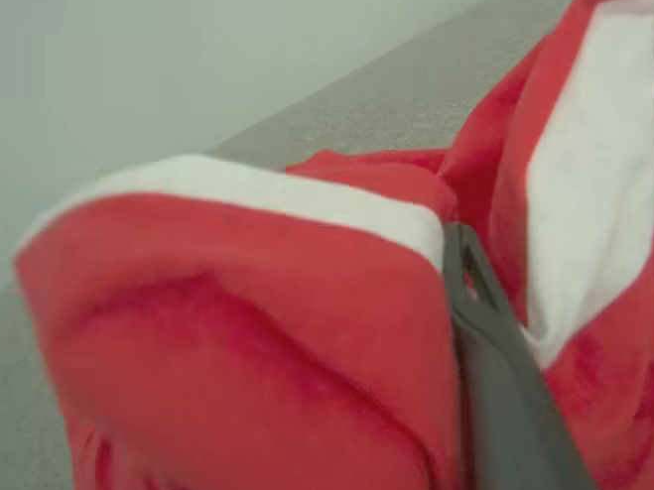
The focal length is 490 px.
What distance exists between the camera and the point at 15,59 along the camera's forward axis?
1.244 ft

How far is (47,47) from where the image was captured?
384 mm

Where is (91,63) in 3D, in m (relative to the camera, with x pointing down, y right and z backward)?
(-0.143, -0.183, -0.406)

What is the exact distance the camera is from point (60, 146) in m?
0.430

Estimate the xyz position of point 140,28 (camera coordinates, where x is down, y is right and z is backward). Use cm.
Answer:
(-17.5, -14.9, -40.7)

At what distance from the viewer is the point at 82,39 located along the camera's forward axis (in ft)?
1.290

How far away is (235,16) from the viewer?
0.430 m

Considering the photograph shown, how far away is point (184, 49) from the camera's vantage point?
1.406 ft

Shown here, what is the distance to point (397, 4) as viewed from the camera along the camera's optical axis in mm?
481

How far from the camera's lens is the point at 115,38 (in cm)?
40.3

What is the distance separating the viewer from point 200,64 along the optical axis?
0.441 metres
